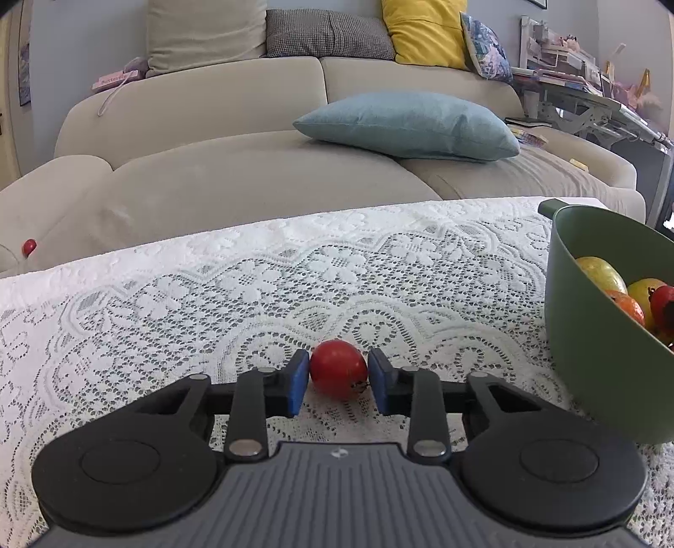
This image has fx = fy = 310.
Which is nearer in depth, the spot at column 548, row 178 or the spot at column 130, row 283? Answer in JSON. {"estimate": "spot at column 130, row 283"}
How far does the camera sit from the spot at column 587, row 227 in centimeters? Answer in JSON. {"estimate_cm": 18.7}
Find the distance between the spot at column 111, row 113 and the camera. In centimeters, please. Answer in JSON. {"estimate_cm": 71.6}
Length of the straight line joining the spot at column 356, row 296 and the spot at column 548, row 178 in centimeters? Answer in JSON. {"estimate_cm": 62.6}
